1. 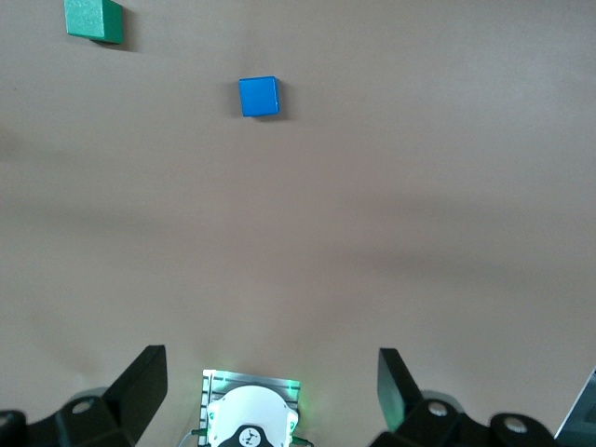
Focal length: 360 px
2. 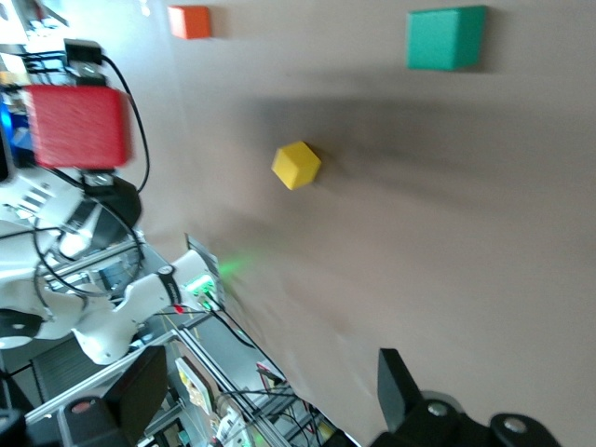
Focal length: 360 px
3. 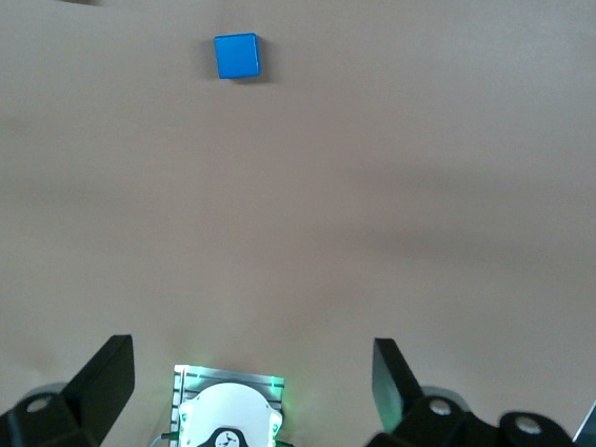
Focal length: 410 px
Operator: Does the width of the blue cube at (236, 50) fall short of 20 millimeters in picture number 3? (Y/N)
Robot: N
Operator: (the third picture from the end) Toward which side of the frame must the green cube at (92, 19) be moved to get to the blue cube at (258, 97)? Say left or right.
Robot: right
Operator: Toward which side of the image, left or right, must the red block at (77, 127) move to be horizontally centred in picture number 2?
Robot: right
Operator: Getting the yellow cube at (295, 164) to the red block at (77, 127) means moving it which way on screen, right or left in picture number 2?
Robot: left
